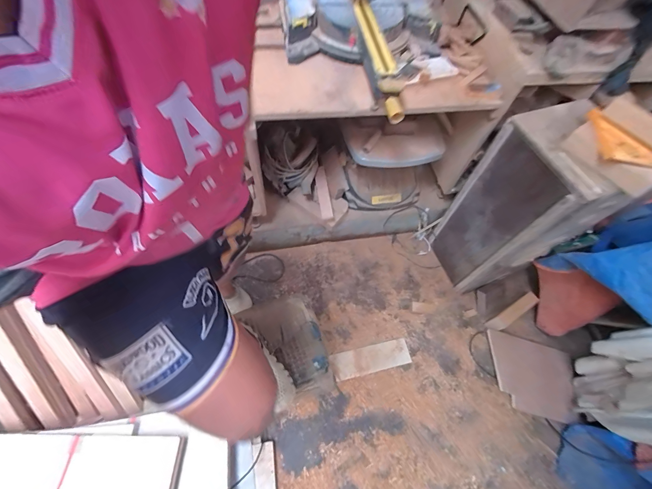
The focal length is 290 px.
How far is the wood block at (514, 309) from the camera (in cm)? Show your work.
Edges: (487, 329), (535, 295)
Actual size ≈ 25.9 cm
Apparent size = √((535 − 487)² + (329 − 295)²) = 59 px
Depth = focal length × actual size / apparent size = 290 × 25.9 / 59 = 127.3 cm
